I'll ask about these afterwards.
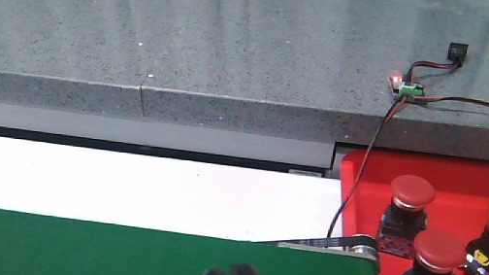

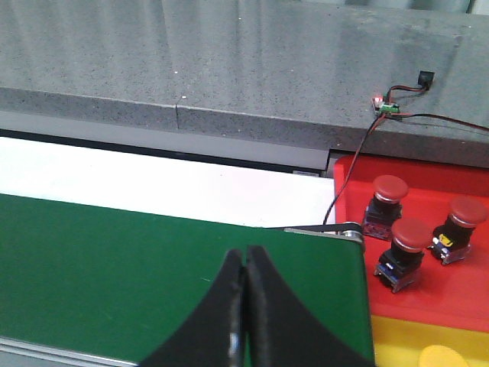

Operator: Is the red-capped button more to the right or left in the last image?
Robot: right
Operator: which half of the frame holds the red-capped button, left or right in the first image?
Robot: right
